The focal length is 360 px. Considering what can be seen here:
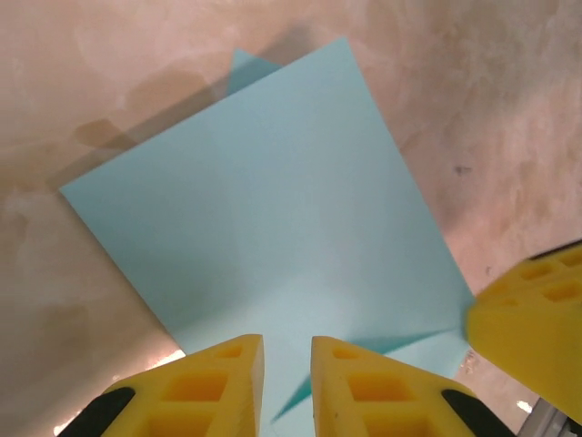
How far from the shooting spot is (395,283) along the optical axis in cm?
12.6

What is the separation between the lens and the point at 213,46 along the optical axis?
10.9 cm

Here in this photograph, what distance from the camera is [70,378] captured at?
0.09m

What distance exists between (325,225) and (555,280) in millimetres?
71

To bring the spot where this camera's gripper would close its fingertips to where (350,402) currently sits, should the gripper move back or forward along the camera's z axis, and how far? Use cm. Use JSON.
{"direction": "back", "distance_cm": 3.4}

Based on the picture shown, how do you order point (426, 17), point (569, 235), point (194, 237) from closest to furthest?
point (194, 237) < point (426, 17) < point (569, 235)

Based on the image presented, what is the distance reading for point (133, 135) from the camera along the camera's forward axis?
0.321ft

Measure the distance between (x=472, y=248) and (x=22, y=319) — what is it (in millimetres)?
213

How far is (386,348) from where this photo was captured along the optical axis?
0.12 m

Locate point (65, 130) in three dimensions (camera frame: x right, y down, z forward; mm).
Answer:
(-55, -23, 89)

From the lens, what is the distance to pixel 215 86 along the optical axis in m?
0.11

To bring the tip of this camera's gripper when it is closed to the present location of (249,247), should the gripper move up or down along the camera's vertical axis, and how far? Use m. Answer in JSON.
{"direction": "up", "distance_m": 0.026}

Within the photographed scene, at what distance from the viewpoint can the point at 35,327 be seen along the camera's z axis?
0.09 m

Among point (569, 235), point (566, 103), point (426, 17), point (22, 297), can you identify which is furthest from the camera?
point (569, 235)

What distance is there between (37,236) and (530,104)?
287 mm

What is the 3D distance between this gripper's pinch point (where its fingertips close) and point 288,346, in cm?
3.3

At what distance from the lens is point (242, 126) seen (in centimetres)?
11.1

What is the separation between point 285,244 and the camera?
0.12 metres

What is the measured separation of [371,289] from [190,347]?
6.3cm

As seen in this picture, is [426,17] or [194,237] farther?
[426,17]

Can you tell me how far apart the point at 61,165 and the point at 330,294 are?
0.295ft

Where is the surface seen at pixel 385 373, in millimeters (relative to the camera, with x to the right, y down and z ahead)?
(20, 30, 70)

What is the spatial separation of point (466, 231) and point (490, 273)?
44 mm

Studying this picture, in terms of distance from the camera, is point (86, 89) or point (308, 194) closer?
point (86, 89)

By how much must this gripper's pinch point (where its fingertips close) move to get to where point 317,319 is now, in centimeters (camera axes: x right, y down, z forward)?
(1.1, 0.0, 3.2)

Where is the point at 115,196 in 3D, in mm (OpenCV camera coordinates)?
(-45, -7, 95)

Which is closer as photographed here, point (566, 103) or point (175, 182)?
point (175, 182)
